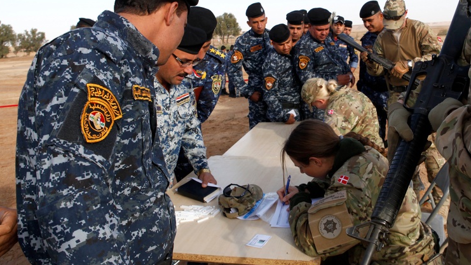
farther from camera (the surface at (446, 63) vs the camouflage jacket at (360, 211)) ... the camouflage jacket at (360, 211)
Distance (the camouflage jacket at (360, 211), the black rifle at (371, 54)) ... 2.19 m
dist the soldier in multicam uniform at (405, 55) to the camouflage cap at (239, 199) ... 2.42 m
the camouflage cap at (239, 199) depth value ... 2.32 m
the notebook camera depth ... 2.55 m
